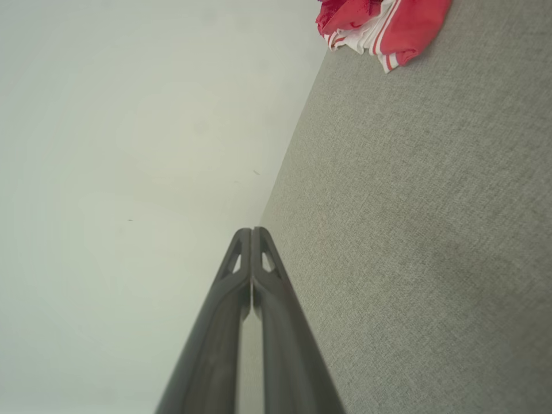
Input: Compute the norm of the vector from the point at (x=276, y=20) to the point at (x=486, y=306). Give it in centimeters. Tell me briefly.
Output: Straight line: 53.6 centimetres.
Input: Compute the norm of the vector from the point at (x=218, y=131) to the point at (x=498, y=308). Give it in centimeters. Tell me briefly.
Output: Straight line: 53.0 centimetres.
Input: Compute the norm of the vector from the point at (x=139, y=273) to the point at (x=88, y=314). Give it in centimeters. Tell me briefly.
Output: Straight line: 16.2 centimetres.
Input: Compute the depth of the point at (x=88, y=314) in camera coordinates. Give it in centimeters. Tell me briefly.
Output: Around 64.9 centimetres.
